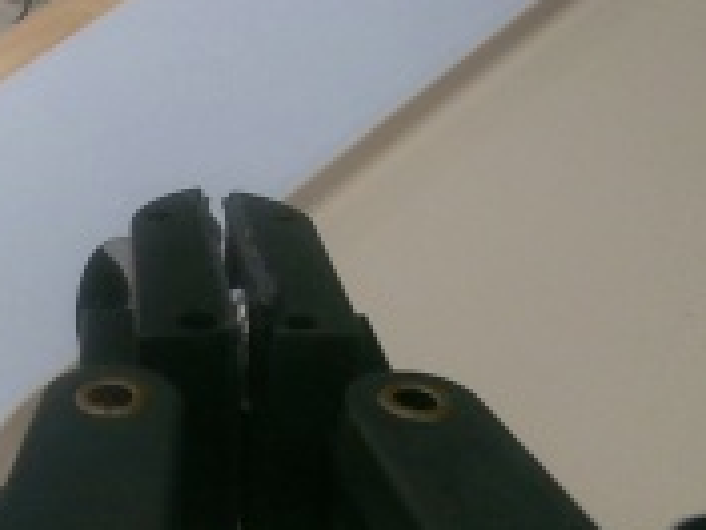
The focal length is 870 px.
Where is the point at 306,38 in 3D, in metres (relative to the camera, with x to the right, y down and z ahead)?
(-0.025, -0.113, 0.443)

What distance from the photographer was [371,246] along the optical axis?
0.326m

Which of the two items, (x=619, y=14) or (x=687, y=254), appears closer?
(x=687, y=254)

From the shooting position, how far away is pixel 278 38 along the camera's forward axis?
1.471ft

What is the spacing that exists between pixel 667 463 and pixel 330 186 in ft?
0.514

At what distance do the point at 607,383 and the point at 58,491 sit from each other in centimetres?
23.2

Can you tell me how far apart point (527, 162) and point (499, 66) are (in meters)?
0.064

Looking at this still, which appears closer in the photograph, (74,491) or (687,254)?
(74,491)

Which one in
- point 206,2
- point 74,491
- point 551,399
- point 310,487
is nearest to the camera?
point 74,491

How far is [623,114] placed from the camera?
35.9cm

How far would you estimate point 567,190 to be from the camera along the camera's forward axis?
33.4cm

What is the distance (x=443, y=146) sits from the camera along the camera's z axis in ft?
1.183

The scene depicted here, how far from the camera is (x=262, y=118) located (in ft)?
1.317

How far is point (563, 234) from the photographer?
1.047 feet

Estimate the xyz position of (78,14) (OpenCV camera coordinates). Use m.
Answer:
(-0.183, -0.169, 0.563)

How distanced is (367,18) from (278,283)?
0.373 metres

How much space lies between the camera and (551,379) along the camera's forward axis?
0.909ft

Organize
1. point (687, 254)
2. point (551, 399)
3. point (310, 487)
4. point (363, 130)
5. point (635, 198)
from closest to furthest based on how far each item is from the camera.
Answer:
point (310, 487), point (551, 399), point (687, 254), point (635, 198), point (363, 130)

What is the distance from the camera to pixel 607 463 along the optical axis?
0.255m

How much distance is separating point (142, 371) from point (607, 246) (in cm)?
25.4

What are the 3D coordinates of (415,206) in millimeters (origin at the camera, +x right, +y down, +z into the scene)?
(21, -22, 339)

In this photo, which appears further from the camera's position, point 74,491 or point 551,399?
point 551,399

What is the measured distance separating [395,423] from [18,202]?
0.349m
